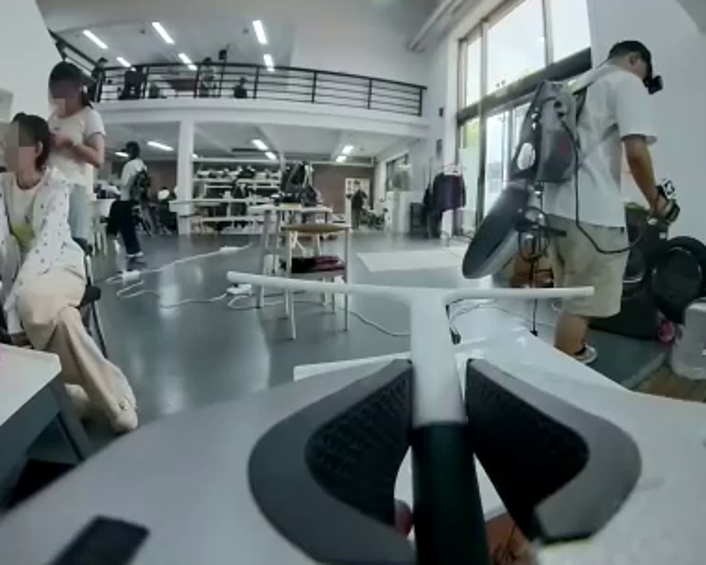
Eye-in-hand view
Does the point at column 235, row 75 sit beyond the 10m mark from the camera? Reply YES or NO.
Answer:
NO
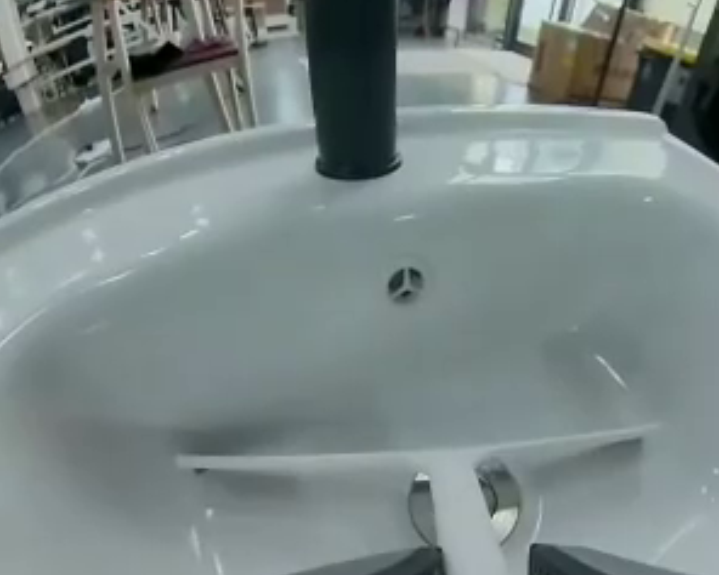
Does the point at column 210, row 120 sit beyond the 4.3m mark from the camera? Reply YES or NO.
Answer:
NO
